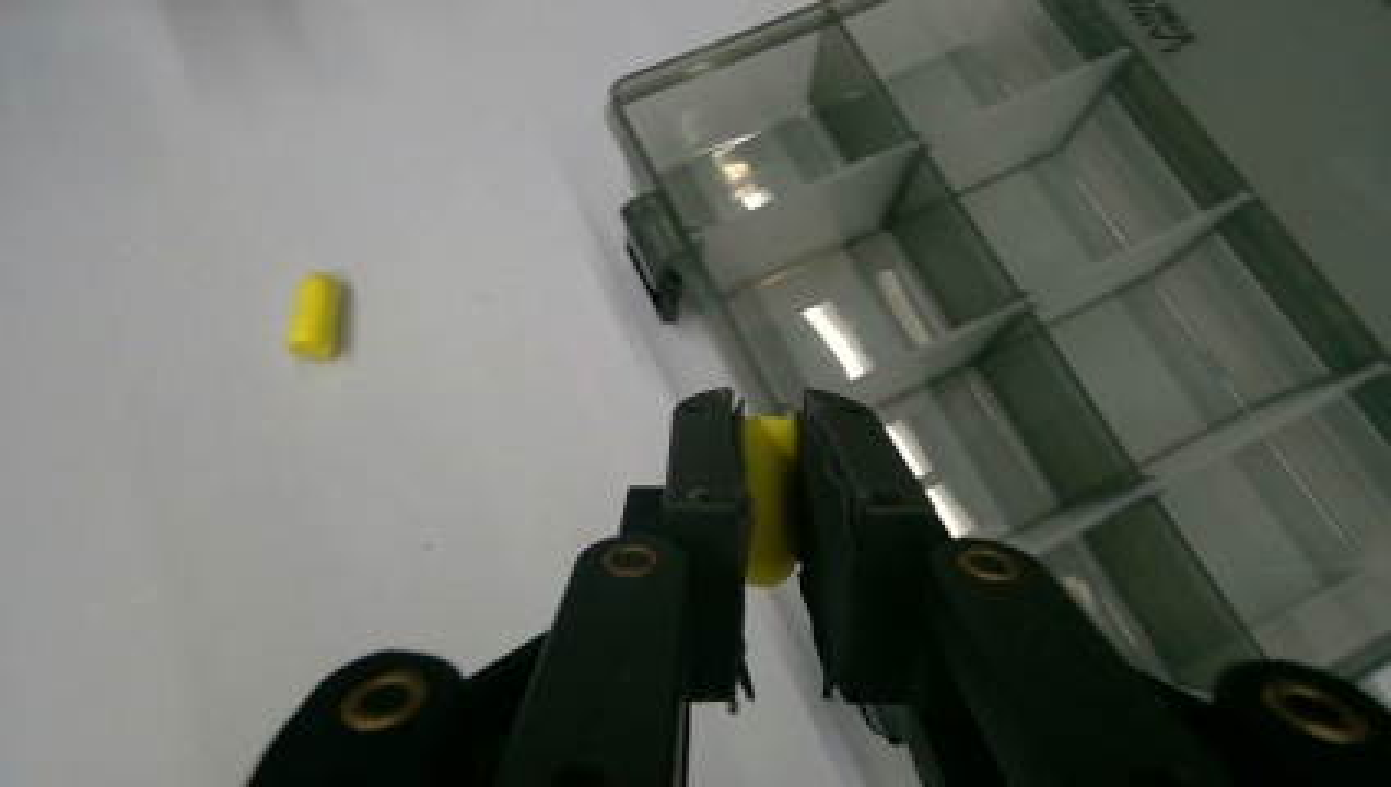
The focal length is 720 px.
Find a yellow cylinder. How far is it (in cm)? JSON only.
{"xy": [310, 342], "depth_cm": 19.9}
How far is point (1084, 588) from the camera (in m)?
0.181
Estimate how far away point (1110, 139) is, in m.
0.213
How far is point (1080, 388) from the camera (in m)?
0.158
